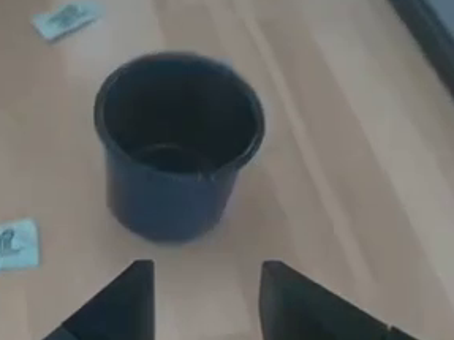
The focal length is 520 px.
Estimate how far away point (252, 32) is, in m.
0.481
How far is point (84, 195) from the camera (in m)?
0.375
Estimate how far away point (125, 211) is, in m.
0.341
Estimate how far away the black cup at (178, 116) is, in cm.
33.7
